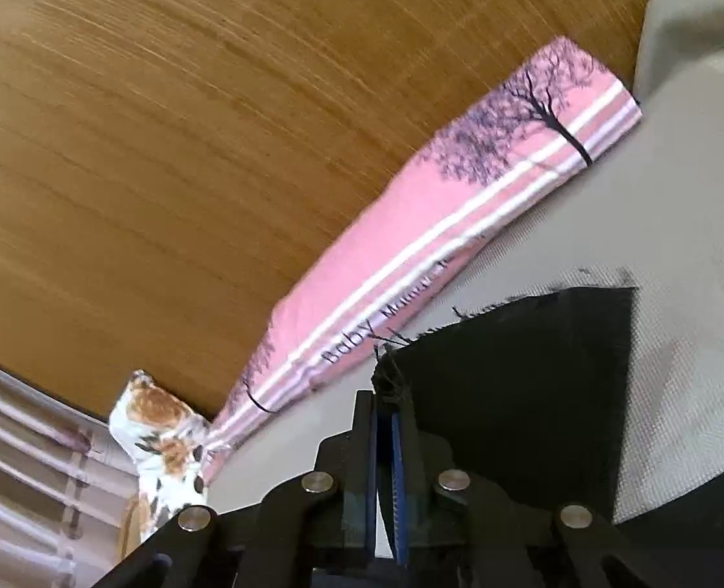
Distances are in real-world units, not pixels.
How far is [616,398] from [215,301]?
2.225 feet

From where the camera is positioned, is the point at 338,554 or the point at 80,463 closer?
the point at 338,554

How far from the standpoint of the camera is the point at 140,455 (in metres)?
0.997

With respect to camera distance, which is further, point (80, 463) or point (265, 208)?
point (80, 463)

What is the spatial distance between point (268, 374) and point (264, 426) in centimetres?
16.5

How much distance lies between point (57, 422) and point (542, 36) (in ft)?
5.179

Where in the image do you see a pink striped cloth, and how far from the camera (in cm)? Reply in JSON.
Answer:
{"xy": [434, 237], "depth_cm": 40.9}

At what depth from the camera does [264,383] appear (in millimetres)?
599

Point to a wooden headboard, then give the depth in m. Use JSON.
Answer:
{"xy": [188, 88], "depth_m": 0.436}

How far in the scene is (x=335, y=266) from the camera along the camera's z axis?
49.7 cm

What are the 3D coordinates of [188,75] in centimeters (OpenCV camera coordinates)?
(-22.6, -28.1, 42.3)

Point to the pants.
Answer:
(517, 379)

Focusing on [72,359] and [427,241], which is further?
[72,359]

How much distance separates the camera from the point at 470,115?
1.313 feet

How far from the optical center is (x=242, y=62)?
419 mm

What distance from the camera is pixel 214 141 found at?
0.499 m

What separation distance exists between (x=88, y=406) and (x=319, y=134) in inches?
45.48

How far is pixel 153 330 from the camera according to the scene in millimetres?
782

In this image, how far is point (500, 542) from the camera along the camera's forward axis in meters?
0.059

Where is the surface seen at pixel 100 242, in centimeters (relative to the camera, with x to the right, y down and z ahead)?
(-47.4, -9.5, 60.5)
